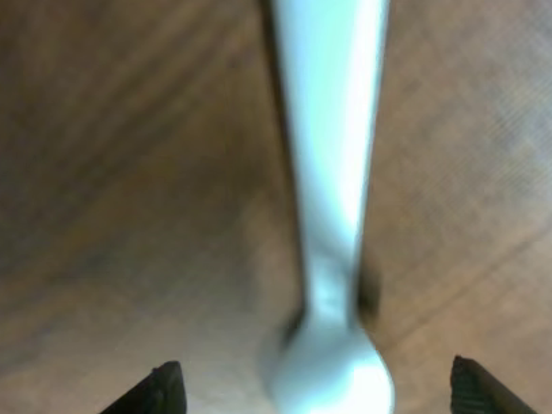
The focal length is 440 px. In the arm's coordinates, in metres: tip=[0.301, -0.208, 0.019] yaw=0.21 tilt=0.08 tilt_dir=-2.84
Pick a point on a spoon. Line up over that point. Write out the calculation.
Spoon: pixel (332, 390)
Spot straight below the gripper: (314, 312)
Offset right in the image ≈ 0.005 m
Offset up in the image ≈ -0.024 m
Image right, in the arm's axes = (cos(yaw), sin(yaw)) = (cos(0.21), sin(0.21)) = (0.978, 0.208)
Image up, in the arm's axes = (-sin(yaw), cos(yaw)) = (-0.208, 0.978)
Move = offset right × image right + offset up × image up = 0.005 × (0.978, 0.208) + (-0.024) × (-0.208, 0.978) = (0.010, -0.022) m
Target = tip + move = (0.301, -0.208) + (0.010, -0.022) = (0.311, -0.230) m
Distance to move = √(0.010² + (-0.022)²) = 0.024 m
Lined up to begin with (within 0.02 m)? 0.024 ≥ 0.02, so no
